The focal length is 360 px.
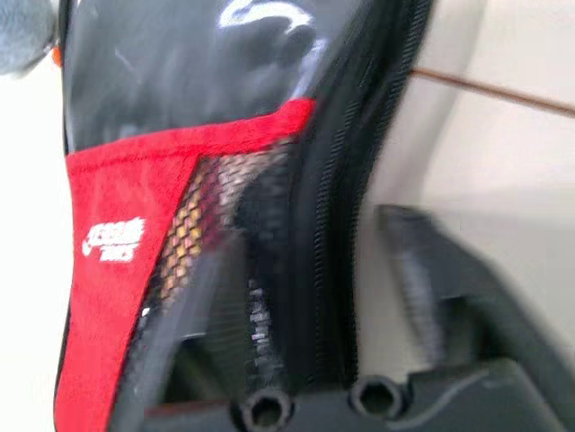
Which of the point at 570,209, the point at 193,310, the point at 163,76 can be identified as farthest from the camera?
the point at 163,76

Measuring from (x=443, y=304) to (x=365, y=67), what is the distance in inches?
2.46

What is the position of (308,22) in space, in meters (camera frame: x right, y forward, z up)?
(0.007, 0.098, 0.054)

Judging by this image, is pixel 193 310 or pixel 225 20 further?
pixel 225 20

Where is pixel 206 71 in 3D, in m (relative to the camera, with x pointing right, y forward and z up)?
(-0.025, 0.115, 0.047)

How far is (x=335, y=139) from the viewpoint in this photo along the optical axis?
9.2 cm

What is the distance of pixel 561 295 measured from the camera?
8.4 cm

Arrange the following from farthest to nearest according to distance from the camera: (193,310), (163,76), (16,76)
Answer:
(16,76) > (163,76) > (193,310)

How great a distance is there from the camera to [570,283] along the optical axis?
0.276 ft

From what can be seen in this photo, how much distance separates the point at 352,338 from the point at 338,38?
79 millimetres

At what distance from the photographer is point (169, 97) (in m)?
0.12

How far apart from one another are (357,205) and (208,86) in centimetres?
6.2

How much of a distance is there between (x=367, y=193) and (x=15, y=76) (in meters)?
0.27

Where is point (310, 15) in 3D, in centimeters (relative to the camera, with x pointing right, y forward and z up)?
(0.8, 9.8, 5.6)

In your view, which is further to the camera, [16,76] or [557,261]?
[16,76]

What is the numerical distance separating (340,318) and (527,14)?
0.340 ft

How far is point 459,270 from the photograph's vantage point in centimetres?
6.7

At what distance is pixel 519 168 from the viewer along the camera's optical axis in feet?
0.31

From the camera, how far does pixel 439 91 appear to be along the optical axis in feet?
0.36

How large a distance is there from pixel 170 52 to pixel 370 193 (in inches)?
3.30

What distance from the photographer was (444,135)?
10.6 centimetres

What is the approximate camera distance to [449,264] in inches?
2.67

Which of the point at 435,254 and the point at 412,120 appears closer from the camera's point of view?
the point at 435,254
